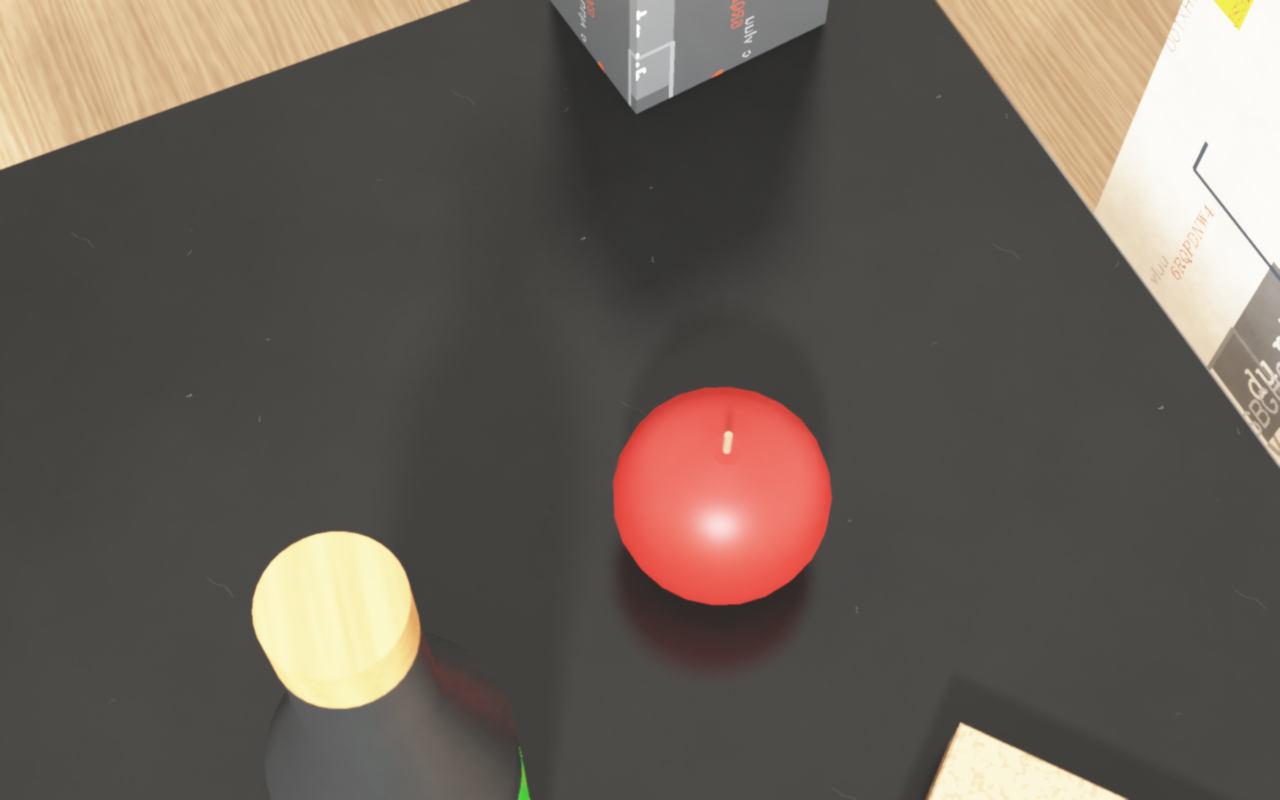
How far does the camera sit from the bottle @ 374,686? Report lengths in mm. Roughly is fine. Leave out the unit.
327
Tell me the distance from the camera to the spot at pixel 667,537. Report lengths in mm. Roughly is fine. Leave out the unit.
527
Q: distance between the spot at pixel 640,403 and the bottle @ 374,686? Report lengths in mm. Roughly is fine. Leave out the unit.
290
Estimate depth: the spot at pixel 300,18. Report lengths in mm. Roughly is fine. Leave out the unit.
1789
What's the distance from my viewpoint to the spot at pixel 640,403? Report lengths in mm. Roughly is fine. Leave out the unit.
608
